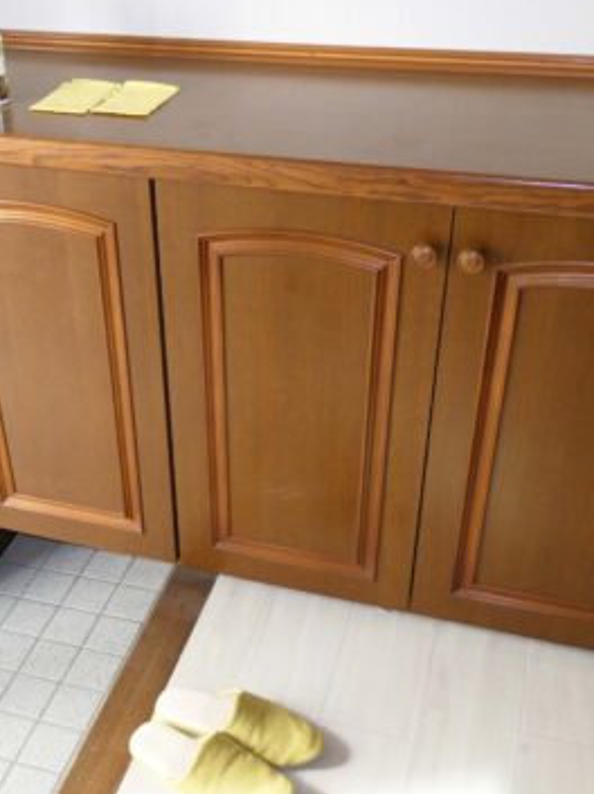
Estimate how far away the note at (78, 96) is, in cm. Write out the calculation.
Edges: (29, 108), (118, 84)
Actual size parallel to the image plane ≈ 15.6 cm
Size in pixels = √((118 - 29)² + (108 - 84)²) = 92 px
Focal length ≈ 960 px
Depth = focal length × actual size / size in pixels = 960 × 15.6 / 92 = 162.8 cm
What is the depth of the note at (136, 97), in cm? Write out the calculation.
Edges: (92, 112), (178, 88)
Actual size parallel to the image plane ≈ 14.8 cm
Size in pixels = √((178 - 92)² + (112 - 88)²) = 89 px
Depth = focal length × actual size / size in pixels = 960 × 14.8 / 89 = 159.6 cm
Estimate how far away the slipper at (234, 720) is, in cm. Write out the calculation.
Edges: (163, 691), (322, 751)
Actual size parallel to the image plane ≈ 27.6 cm
Size in pixels = √((322 - 163)² + (751 - 691)²) = 170 px
Depth = focal length × actual size / size in pixels = 960 × 27.6 / 170 = 155.9 cm
